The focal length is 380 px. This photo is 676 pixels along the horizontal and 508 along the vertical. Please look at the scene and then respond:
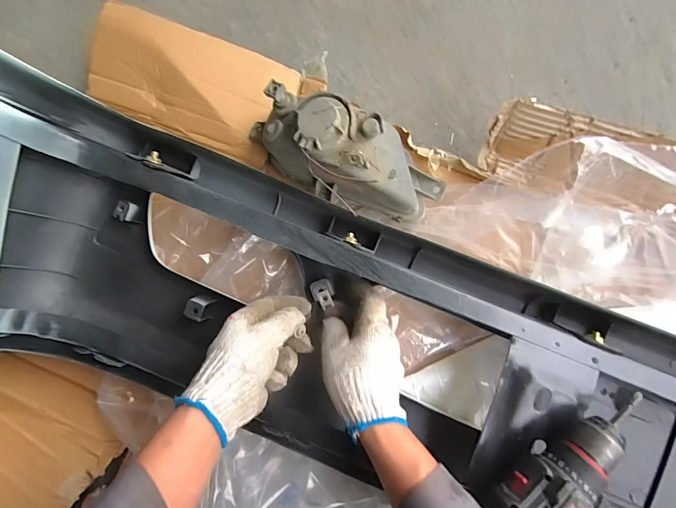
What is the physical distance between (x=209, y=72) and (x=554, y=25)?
0.51 metres

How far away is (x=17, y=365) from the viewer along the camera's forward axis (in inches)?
17.41

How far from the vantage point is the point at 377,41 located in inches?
21.97

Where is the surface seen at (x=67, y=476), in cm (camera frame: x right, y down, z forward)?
(-27.4, 22.4, 37.7)

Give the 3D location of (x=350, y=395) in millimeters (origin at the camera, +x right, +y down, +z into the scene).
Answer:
(10, 125, 341)

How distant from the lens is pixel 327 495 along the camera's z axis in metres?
0.41

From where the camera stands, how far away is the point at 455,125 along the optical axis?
21.11 inches

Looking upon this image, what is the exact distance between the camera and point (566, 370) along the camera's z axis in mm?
389

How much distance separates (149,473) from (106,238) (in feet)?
0.94

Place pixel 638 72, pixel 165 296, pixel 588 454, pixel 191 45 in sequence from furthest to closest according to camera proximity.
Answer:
pixel 638 72, pixel 191 45, pixel 165 296, pixel 588 454

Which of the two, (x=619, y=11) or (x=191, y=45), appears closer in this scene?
(x=191, y=45)

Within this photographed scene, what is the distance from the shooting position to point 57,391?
44.3 cm

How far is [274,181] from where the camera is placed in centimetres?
43.7

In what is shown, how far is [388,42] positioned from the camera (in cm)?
56.0

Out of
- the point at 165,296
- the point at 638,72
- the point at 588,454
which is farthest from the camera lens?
the point at 638,72

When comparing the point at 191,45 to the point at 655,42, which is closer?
the point at 191,45

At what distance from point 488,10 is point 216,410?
0.64 metres

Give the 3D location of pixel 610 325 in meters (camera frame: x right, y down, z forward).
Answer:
(0.305, 0.079, 0.437)

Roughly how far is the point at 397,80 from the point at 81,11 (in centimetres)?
52.7

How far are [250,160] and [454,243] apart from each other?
0.941ft

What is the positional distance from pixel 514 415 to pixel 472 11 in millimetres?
555

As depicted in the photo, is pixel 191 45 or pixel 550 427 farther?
pixel 191 45

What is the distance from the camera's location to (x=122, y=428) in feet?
1.39
